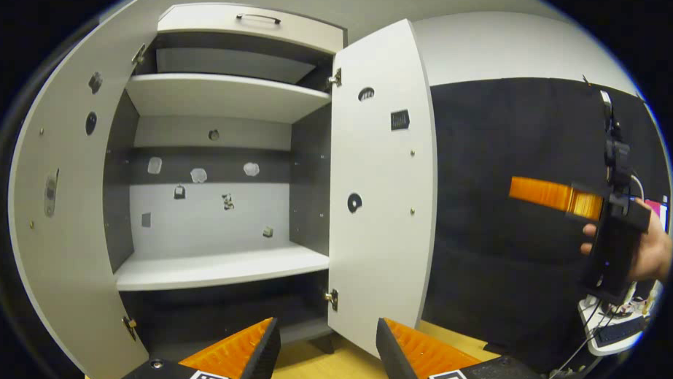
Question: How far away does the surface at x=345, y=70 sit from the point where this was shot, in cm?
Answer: 48.9 centimetres.

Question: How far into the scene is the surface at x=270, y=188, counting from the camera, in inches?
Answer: 27.2 inches, roughly.

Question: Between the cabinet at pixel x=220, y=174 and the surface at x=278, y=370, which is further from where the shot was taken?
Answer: The more distant is the cabinet at pixel x=220, y=174.

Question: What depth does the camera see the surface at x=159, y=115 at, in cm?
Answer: Close to 48.6 centimetres.

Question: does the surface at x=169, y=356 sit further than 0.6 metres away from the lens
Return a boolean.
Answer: False

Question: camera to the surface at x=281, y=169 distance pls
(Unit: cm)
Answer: 71.3 centimetres, roughly.

